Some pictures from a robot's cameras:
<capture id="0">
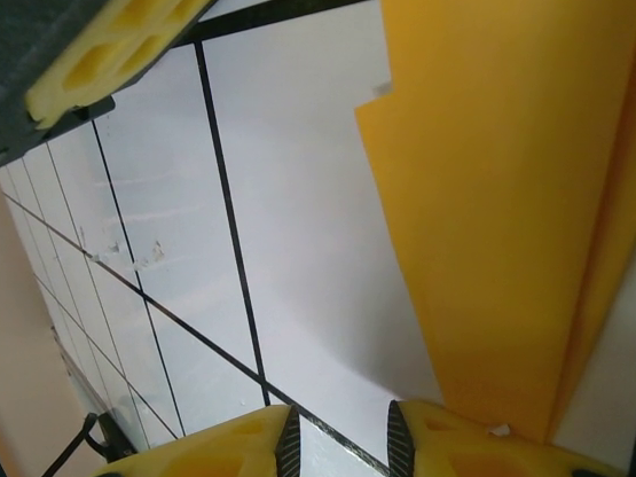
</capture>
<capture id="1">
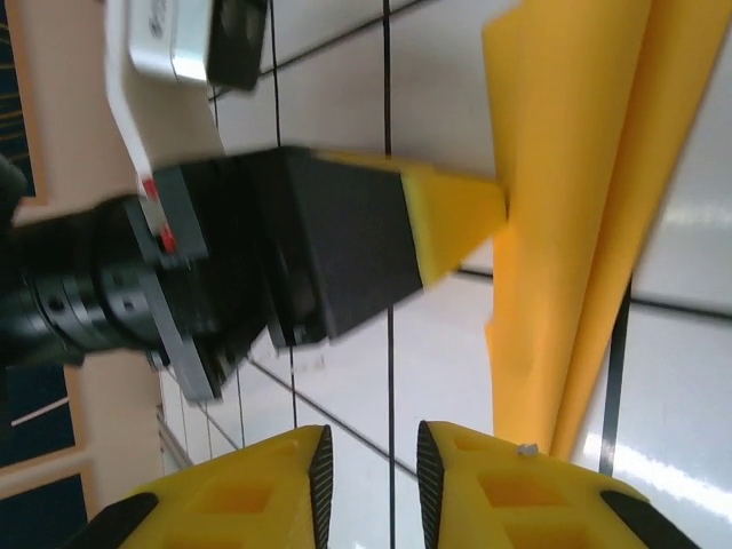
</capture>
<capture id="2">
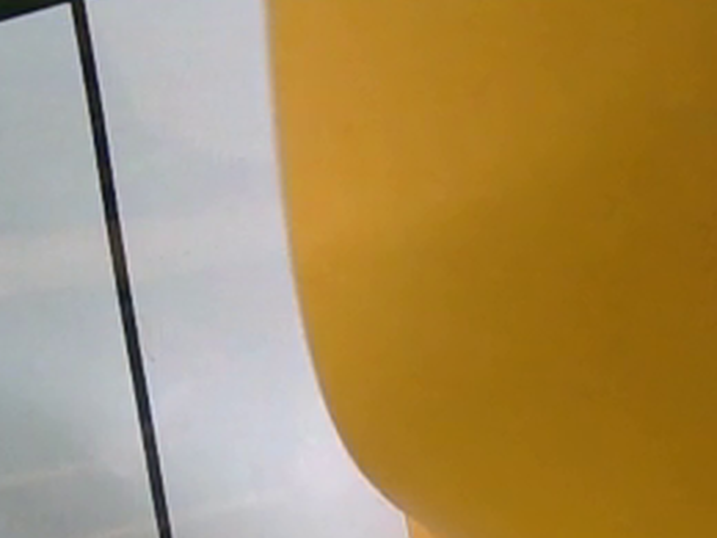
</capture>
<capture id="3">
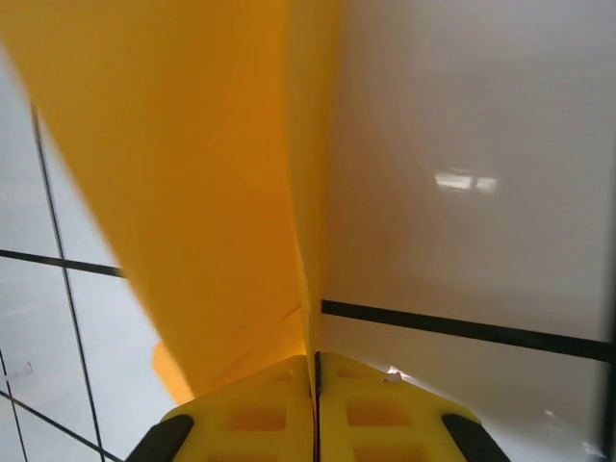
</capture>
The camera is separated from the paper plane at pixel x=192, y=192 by 0.113 metres.
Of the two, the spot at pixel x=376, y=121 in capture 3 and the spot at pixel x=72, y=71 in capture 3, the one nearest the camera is the spot at pixel x=376, y=121 in capture 3.
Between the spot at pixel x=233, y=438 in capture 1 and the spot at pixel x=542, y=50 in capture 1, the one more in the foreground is the spot at pixel x=542, y=50 in capture 1.
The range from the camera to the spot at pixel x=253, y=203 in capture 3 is 0.106 metres.
